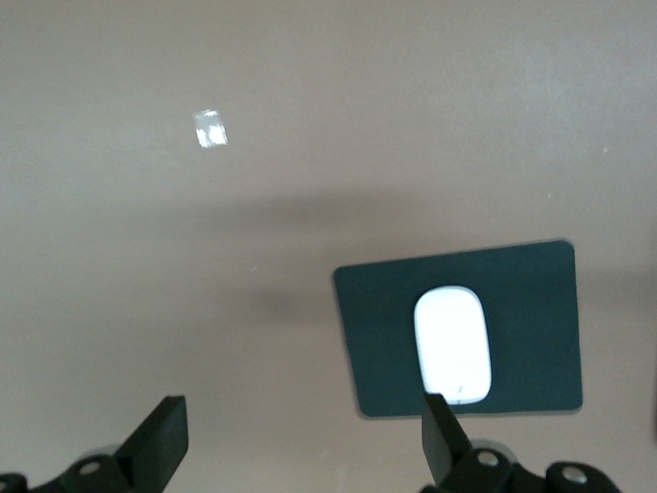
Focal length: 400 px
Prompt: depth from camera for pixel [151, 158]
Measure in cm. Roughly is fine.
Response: Around 38 cm.

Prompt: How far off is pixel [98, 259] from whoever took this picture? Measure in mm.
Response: That's 428 mm.

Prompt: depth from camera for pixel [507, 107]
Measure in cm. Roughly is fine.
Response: 31 cm from the camera.

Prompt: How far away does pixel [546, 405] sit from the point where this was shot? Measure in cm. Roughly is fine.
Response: Its depth is about 36 cm.

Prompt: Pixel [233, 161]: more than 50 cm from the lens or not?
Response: nope

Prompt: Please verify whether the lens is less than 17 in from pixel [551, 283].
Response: yep

